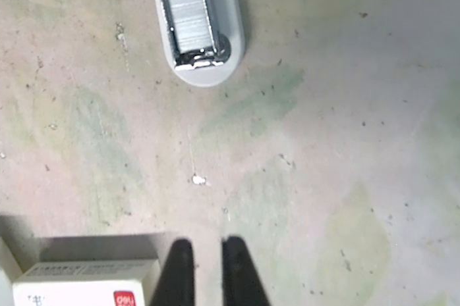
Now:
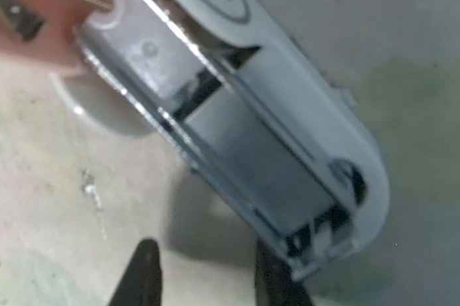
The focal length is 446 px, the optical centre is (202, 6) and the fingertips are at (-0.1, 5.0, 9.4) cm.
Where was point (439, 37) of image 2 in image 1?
out of view
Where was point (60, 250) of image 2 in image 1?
[97, 82]
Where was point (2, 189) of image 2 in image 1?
[62, 42]
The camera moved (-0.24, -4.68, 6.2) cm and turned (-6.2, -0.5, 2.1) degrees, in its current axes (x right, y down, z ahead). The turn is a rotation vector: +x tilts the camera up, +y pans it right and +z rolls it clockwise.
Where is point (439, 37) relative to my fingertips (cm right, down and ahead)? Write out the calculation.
In image 1: out of view, so can't triangulate
Depth by eye ≈ 7.8 cm
Right of the camera = (x - centre x) × depth / focal length = (439 - 202) × 7.8 / 446 = 4.1 cm
Down from the camera = (y - centre y) × depth / focal length = (37 - 6) × 7.8 / 446 = 0.5 cm
Offset = (right, down, depth) - fingertips = (4.1, 0.5, 7.8) - (-0.1, 5.0, 9.4) = (4.2, -4.5, -1.6) cm
Would the fingertips close on that exact spot? no
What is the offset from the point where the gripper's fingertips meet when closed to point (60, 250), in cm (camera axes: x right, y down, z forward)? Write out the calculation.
In image 1: (97, 82)
Lens distortion: small
With the camera's turn undone = (97, 82) rotated by (6.2, 0.5, -2.1) degrees = (104, 37)
Parallax in y = 37 - 250 = -213 px
Pixels from centre = 37 - 6 = 31 px
Depth = (focal length × move down - pixels from centre × move ahead) / parallax = (446 × (-4.68) - 31 × 6.2) / (-213) = (-2087.28 - 192.2) / (-213) = -2279.48 / (-213) = 10.7 cm
Right of the camera ≈ -3.4 cm
Down from the camera ≈ 5.5 cm
Offset = (right, down, depth) - fingertips = (-3.4, 5.5, 10.7) - (-0.1, 5.0, 9.4) = (-3.3, 0.5, 1.3) cm
Would the fingertips close on that exact spot? maybe
